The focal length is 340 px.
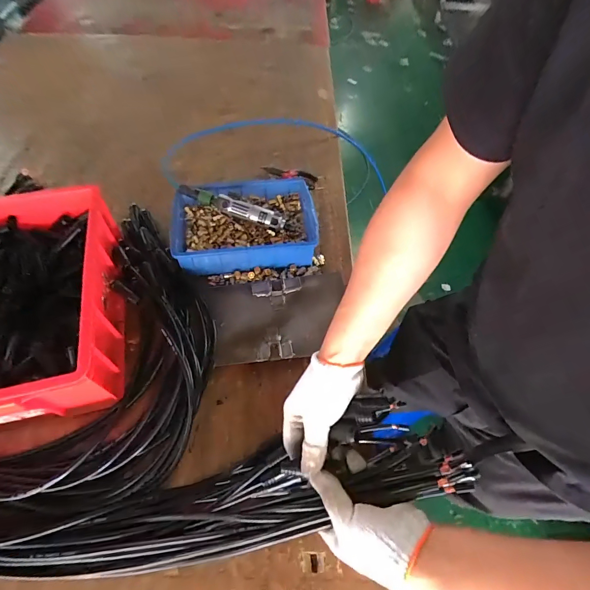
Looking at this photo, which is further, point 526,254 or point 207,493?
point 207,493

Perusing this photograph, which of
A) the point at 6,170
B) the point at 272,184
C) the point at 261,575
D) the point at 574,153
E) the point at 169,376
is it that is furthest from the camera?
the point at 6,170

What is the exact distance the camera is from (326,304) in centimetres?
70.1

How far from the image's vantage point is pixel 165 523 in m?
0.466

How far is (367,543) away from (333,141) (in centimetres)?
96.4

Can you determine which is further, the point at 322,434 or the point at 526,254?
the point at 322,434

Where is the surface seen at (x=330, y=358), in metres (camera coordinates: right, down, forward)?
(0.043, 0.076, 0.410)

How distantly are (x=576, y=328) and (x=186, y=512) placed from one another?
512 mm

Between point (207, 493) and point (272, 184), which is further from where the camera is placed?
point (272, 184)

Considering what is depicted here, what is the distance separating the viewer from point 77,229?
66.1cm

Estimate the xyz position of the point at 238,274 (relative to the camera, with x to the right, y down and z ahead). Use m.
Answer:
(-0.118, -0.043, 0.727)

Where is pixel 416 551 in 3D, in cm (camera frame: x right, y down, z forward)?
(11.6, 24.5, 33.0)

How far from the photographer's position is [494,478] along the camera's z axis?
53.5cm

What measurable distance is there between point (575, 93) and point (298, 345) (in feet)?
1.687

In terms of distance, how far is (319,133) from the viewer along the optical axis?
3.293 feet

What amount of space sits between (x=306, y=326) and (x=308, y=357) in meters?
0.062

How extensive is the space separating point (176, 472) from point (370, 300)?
1.310 feet

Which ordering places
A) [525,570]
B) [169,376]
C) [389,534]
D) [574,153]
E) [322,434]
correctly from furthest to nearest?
[169,376], [322,434], [389,534], [525,570], [574,153]

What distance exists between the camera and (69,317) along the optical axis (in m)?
0.636

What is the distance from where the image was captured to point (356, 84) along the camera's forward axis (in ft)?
7.521

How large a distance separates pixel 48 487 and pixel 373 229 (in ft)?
1.854

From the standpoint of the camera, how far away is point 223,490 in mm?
507

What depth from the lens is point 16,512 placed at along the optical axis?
46.9 centimetres
